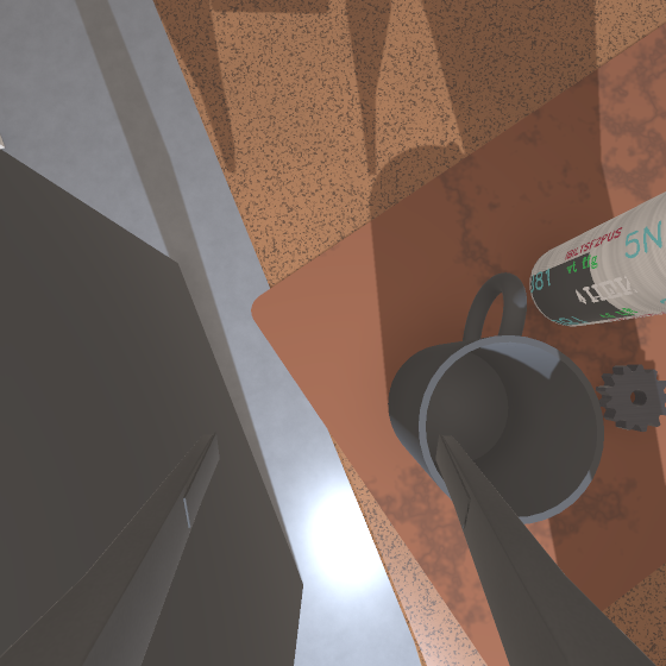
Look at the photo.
<question>Is it more than 30 cm from the camera to the can near (607, 270)? True or false?</question>
<answer>false</answer>
<question>Distance from camera to the mug near (503, 408): does it exceed 40 cm? True or false?</question>
<answer>false</answer>
<question>Order the spot at (101, 605) and the gear near (643, 401) by distance to the camera: which is closest?</question>
<answer>the spot at (101, 605)</answer>
<question>Which is farther from the spot the photo was taken from, the spot at (331, 108) or the spot at (138, 170)?</question>
<answer>the spot at (138, 170)</answer>
<question>Where along the depth axis is the spot at (627, 502), counting from the camera?</question>
<answer>22.8 cm</answer>
<question>I want the one farther from the camera, the spot at (99, 83) or the spot at (597, 23).</question>
<answer>the spot at (99, 83)</answer>
<question>Could you estimate how far the spot at (307, 174) is from the camera?</question>
<answer>24.4 cm</answer>
